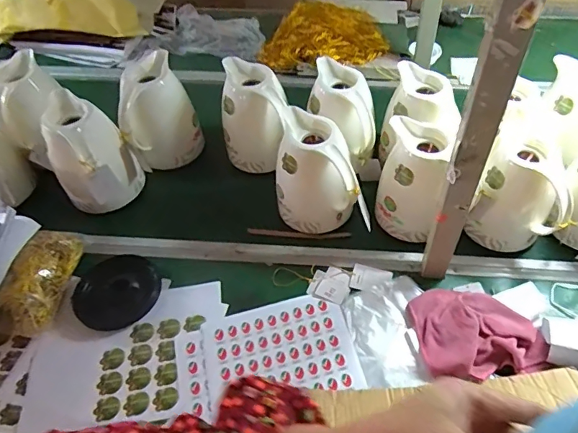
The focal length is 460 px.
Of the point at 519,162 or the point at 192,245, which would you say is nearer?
the point at 519,162

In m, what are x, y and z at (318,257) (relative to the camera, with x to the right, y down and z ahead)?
(0.057, 0.077, 0.859)

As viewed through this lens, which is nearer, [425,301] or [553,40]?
[425,301]

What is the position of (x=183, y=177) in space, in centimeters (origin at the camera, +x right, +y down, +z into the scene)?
(-23.1, -8.7, 103.1)

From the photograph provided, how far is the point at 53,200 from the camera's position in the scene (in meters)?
0.970

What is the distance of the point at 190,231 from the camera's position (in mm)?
1074

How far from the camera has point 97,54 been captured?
122.0 cm

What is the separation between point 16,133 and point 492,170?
0.865 metres

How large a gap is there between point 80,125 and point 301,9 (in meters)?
0.796

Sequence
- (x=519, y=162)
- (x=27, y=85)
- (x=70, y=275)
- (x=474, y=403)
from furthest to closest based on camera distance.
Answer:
1. (x=27, y=85)
2. (x=70, y=275)
3. (x=519, y=162)
4. (x=474, y=403)

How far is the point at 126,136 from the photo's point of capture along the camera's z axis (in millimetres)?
900

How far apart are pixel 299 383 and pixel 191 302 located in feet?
0.788

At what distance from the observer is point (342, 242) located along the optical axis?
2.959 feet

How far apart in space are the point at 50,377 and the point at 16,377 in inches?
1.92

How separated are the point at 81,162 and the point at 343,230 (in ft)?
1.586

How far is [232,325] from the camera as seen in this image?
789 millimetres

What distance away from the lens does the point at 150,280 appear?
83.2 centimetres

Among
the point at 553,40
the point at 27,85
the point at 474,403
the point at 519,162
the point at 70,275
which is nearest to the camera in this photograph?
the point at 474,403

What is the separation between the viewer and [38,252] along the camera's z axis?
2.620 ft

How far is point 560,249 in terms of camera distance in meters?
0.834

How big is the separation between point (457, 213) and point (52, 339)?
0.675 meters

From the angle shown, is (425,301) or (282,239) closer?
(425,301)

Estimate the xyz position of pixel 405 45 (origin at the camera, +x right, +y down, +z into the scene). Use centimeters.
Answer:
(34.2, -50.0, 130.8)
